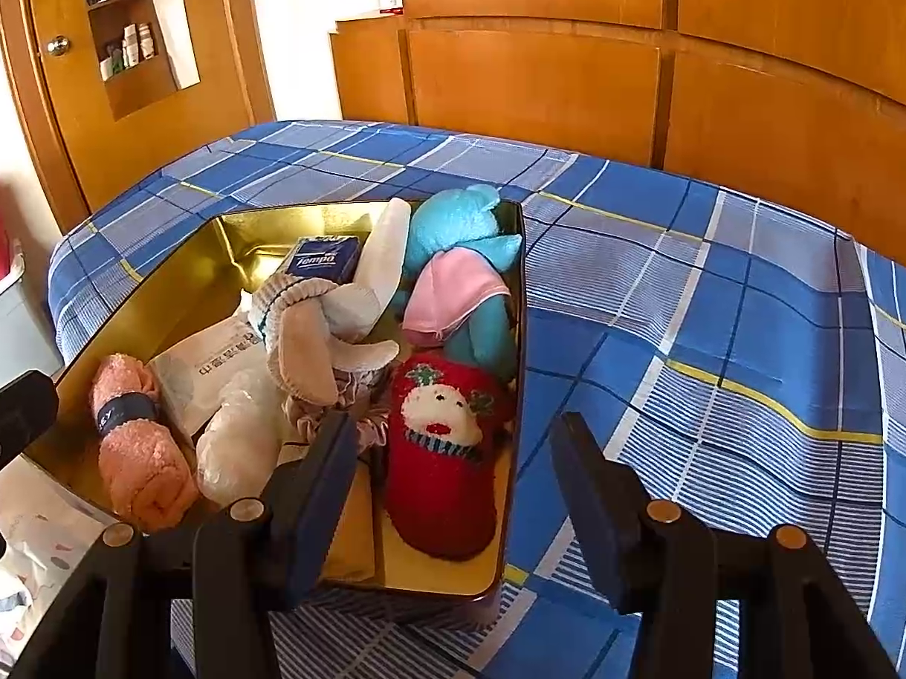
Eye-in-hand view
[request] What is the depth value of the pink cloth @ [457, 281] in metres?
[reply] 0.273 m
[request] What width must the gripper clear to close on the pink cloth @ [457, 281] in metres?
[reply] 0.063 m
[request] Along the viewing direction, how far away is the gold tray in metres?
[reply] 0.386 m
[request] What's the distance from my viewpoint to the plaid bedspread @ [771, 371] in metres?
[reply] 0.236 m
